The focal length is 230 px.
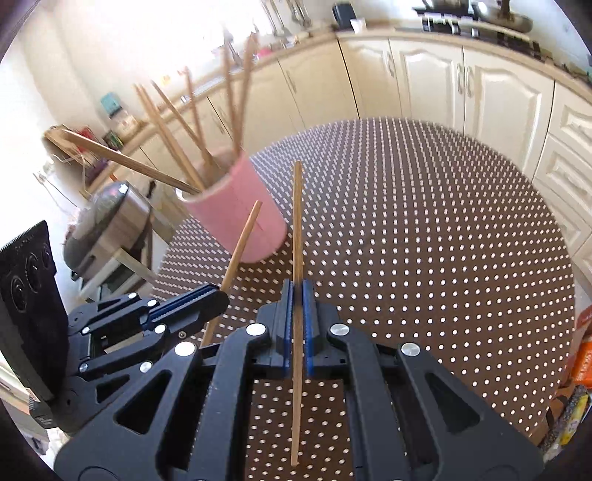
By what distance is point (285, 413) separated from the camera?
148 mm

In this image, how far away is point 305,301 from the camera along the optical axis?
3.89 inches

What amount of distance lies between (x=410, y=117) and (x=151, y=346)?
53.77 inches

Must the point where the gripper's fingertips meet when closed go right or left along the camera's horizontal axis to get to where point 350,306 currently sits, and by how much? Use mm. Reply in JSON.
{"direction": "right", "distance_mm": 46}

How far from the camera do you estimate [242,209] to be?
0.212 m

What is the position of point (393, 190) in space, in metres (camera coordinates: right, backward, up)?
(0.117, -0.257, 0.047)

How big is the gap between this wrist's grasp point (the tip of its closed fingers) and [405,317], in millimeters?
106

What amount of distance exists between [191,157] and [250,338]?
1.220 metres

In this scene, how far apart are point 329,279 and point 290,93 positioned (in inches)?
48.60

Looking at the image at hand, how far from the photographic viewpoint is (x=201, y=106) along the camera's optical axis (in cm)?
95.3

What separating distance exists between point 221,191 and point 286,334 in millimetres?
146

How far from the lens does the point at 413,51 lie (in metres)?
0.702

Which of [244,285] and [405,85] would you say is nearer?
[244,285]

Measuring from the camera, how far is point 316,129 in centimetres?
40.6

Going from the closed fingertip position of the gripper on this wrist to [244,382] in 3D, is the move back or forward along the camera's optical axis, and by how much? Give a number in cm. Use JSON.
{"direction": "back", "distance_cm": 7.5}

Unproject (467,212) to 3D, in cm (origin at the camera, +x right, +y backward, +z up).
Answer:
(18.9, -20.2, 1.9)

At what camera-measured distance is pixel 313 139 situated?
1.266 feet

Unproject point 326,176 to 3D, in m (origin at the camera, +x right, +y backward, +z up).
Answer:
(0.040, -0.312, 0.073)

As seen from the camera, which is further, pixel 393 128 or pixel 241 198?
pixel 393 128

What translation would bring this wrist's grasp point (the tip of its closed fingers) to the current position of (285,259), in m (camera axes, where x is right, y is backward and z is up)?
(-0.015, -0.121, 0.003)

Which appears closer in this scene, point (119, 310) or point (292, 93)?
point (119, 310)

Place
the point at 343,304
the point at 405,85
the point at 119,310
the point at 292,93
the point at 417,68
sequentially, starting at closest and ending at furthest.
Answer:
the point at 119,310, the point at 343,304, the point at 417,68, the point at 405,85, the point at 292,93

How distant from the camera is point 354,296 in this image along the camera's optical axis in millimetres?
199

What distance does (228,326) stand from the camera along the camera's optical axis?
0.220m

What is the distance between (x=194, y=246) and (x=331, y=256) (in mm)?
211

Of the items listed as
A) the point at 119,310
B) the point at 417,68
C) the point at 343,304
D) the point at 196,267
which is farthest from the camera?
the point at 417,68

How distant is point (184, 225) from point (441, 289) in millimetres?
386
